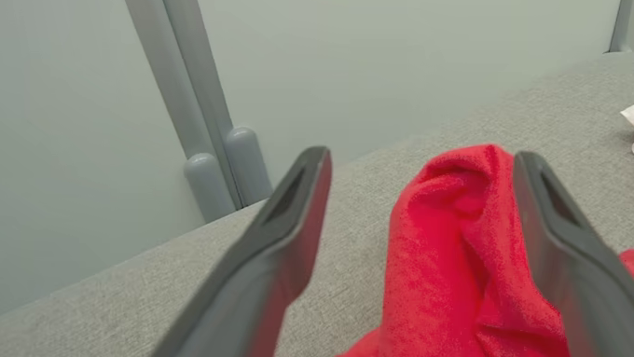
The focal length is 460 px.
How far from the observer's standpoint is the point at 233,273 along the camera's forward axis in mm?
76

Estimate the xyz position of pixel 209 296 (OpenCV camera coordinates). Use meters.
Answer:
(-0.015, 0.017, 0.073)

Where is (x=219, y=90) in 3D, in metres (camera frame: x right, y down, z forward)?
(-0.112, -0.105, 0.562)

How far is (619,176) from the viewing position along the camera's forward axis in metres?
0.26

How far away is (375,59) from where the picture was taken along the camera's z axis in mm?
646

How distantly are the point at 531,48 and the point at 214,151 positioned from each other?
0.62 metres

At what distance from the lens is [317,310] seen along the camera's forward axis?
22.7 cm

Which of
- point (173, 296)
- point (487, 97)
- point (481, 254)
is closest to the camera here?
point (481, 254)

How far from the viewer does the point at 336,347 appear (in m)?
0.21

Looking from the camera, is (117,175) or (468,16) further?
(468,16)

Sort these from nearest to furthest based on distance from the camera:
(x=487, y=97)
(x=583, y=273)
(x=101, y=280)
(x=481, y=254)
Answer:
(x=583, y=273) < (x=481, y=254) < (x=101, y=280) < (x=487, y=97)

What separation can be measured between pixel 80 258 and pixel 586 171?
1.759 ft

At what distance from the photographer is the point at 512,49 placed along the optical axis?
787 millimetres

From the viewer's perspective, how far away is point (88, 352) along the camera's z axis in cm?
23.7

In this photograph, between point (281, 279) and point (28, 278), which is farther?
point (28, 278)

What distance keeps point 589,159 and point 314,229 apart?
0.27 meters

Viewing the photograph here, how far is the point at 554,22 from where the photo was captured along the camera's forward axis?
80.6cm

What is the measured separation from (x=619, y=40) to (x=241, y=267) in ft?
3.79

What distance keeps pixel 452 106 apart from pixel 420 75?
11.3 cm

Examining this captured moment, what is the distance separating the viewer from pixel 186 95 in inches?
21.18

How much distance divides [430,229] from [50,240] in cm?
50.5

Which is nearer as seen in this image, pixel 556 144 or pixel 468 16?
pixel 556 144

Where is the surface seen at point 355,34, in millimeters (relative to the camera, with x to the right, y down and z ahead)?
(52, -197, 610)
